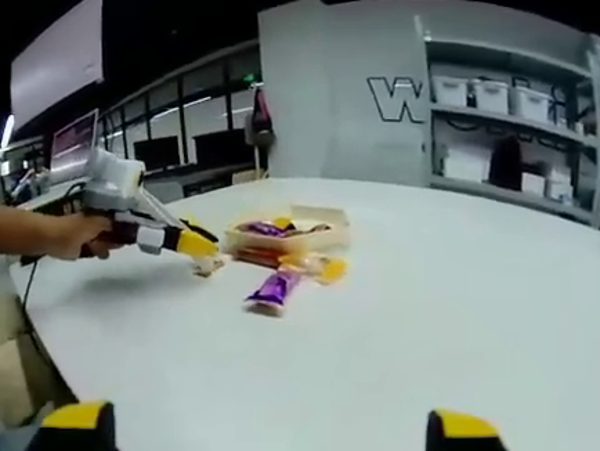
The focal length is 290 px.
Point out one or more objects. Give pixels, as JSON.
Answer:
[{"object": "tray", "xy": [325, 220]}]

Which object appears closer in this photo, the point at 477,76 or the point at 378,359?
the point at 378,359

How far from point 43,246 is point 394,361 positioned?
401 millimetres

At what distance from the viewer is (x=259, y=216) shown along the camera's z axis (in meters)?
0.57

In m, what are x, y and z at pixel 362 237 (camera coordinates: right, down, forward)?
(0.108, 0.018, 0.490)

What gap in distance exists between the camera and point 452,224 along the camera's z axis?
583 millimetres

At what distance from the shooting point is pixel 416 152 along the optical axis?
2510mm

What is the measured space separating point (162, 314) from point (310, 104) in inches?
108.28

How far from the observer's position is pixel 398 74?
235.6 centimetres

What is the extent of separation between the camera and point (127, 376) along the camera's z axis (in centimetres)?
17.3

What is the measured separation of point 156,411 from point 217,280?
0.20 m

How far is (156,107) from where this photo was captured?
3.98m

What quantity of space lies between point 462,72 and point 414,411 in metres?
2.77

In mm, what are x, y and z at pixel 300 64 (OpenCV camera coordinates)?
(52, -1618, 2585)

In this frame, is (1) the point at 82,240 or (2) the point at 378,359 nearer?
(2) the point at 378,359

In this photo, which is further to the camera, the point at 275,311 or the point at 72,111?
the point at 72,111

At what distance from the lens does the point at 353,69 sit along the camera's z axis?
247.5cm

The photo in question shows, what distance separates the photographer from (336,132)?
2.70m
